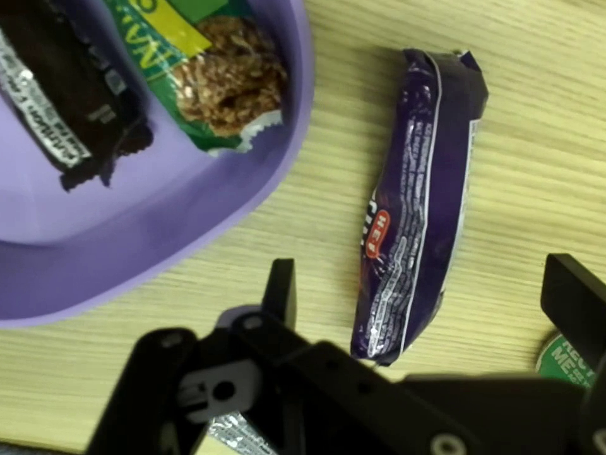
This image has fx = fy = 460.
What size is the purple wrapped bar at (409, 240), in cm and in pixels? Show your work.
True size ≈ 12.6 cm
Opposite edges: (384, 366), (447, 53)
Size in the image = √((447 - 384)² + (366 - 53)²) = 319 px
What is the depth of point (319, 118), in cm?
17.7
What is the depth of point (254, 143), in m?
0.167
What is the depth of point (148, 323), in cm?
21.5
